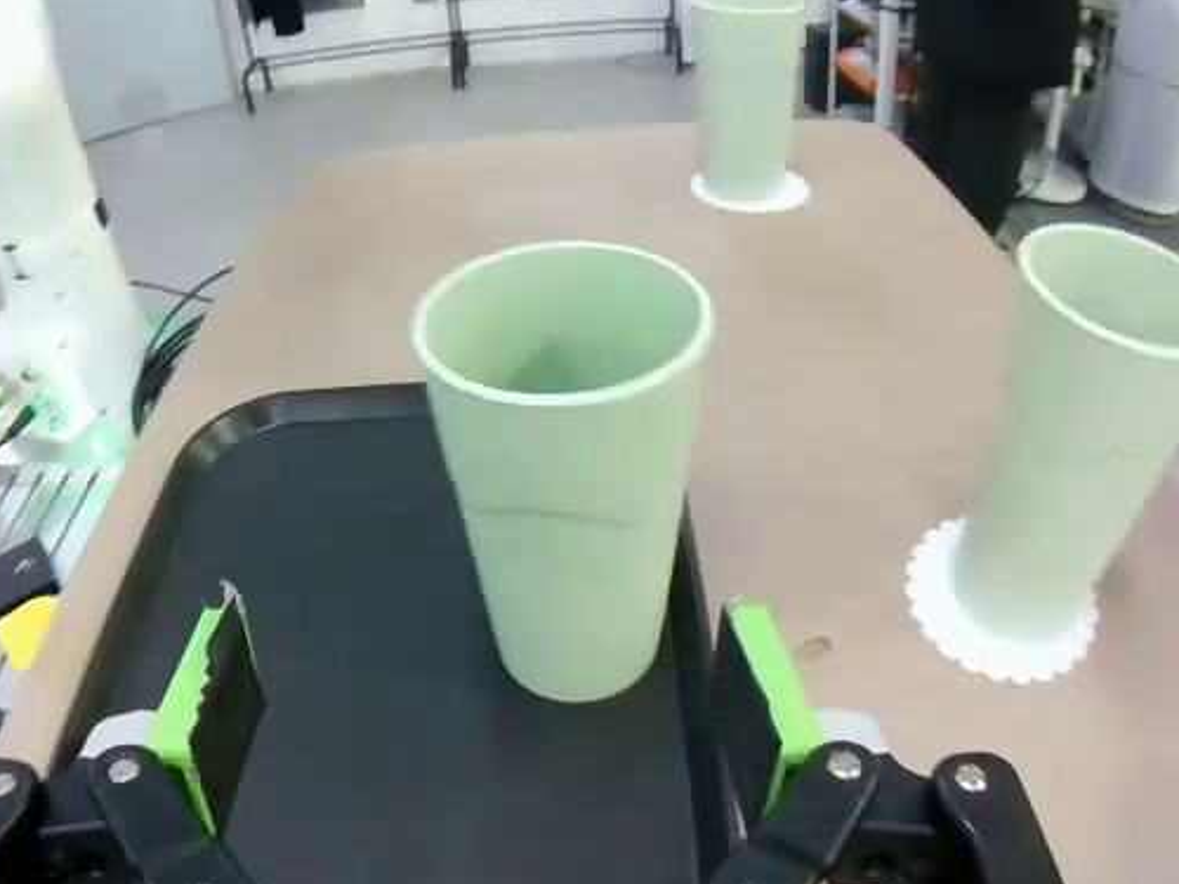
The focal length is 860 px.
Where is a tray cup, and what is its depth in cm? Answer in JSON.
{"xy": [564, 467], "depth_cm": 22.8}
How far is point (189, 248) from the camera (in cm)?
264.1
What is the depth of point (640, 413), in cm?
21.8
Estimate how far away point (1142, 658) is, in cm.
27.9
